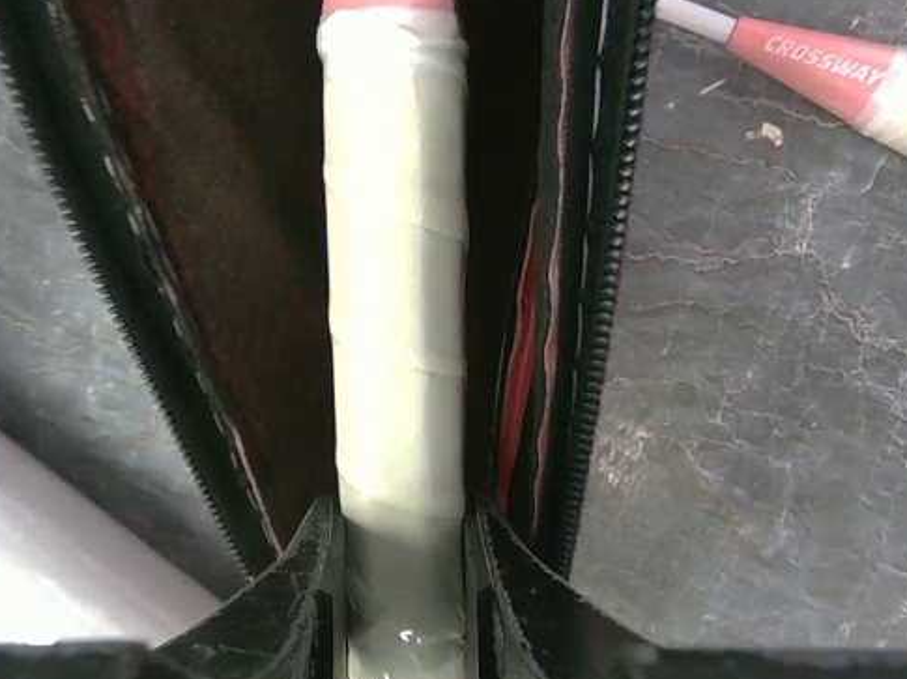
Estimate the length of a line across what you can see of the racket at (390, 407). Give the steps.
Real size ≈ 2.2 cm
Edges: (335, 409), (462, 406)
Apparent size = √((462 - 335)² + (409 - 406)²) = 127 px
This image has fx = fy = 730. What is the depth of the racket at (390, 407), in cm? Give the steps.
Distance from the camera = focal length × real size / apparent size = 730 × 2.2 / 127 = 12.6 cm
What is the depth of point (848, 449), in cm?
23.4
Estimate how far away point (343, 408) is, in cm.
12.9
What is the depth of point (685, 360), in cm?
23.9
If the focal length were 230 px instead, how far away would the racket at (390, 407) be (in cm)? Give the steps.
Distance from the camera = focal length × real size / apparent size = 230 × 2.2 / 127 = 4.0 cm
